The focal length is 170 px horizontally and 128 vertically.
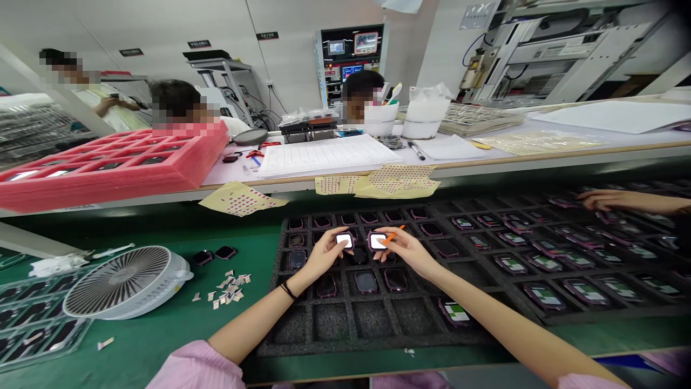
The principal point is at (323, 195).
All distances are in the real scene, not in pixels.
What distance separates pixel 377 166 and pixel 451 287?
29.5cm

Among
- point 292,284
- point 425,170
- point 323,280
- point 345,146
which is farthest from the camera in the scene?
point 345,146

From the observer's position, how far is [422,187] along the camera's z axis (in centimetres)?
39.1

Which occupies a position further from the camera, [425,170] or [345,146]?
[345,146]

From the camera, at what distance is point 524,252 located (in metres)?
0.376

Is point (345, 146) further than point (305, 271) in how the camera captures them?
Yes

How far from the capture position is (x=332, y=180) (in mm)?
356

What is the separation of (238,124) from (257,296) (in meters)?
1.131

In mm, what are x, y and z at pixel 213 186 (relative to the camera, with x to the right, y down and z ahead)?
(-223, -25, 350)

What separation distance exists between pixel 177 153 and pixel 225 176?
9.3 cm

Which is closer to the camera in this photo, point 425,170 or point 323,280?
point 425,170

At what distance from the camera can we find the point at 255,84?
241.2 cm

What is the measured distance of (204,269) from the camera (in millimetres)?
434

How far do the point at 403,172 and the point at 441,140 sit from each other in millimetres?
194

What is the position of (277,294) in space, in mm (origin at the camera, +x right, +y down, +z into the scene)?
(-78, 218, 288)

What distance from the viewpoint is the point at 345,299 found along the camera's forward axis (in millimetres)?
311

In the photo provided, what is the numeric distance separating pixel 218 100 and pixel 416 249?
2.447m

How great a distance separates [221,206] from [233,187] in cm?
8.9

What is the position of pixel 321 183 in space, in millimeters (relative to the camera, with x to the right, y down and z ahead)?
(-4, -35, 358)

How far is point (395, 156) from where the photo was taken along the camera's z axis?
14.70 inches

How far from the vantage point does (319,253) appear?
32.8 cm

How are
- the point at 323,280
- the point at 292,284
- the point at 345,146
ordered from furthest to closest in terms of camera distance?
the point at 345,146
the point at 323,280
the point at 292,284

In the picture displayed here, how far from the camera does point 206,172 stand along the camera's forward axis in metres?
0.386
